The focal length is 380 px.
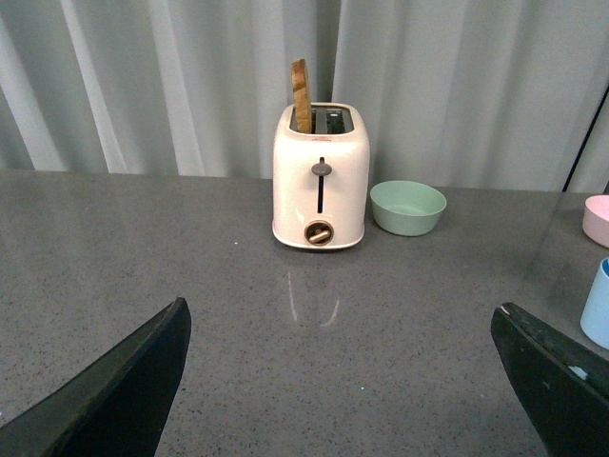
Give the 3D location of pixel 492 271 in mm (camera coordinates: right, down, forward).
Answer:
(260, 52, 522)

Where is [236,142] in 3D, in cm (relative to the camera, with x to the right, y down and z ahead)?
(-13.6, -18.3, 76.0)

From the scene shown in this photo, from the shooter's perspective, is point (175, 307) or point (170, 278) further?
point (170, 278)

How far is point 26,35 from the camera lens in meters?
0.649

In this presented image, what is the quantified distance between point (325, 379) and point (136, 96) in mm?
628

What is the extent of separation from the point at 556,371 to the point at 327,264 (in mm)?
454

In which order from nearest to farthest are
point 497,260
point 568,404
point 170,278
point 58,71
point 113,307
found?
point 568,404 → point 113,307 → point 170,278 → point 497,260 → point 58,71

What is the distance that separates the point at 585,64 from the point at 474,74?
0.563ft

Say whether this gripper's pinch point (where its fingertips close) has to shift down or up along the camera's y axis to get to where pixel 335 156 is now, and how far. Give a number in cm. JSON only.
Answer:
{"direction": "up", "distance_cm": 11.6}

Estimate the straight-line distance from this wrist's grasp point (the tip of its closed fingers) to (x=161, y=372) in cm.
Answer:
4.5

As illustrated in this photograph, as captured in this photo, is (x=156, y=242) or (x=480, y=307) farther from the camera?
(x=156, y=242)

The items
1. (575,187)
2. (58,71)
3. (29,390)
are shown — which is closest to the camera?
(29,390)

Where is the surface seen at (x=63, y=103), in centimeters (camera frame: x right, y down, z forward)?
(-46.7, -25.3, 72.9)

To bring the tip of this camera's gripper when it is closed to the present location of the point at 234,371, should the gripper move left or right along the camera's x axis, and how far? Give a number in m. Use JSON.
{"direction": "left", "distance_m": 0.078}

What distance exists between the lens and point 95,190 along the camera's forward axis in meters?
0.728

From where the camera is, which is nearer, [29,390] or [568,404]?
[568,404]

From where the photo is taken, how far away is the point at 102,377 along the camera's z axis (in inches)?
2.74

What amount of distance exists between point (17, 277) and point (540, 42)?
33.72 inches

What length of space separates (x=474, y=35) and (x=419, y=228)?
330 mm

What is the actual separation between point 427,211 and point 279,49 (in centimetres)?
36.3

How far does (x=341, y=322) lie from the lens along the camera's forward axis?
43.5cm

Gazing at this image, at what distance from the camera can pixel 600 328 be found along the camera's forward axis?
15.99 inches

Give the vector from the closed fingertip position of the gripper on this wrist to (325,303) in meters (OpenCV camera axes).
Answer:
(0.017, 0.063, 0.362)

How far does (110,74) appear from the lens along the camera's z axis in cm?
67.1

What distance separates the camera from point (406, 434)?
1.058ft

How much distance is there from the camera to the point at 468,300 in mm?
471

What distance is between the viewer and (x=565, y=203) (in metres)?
0.705
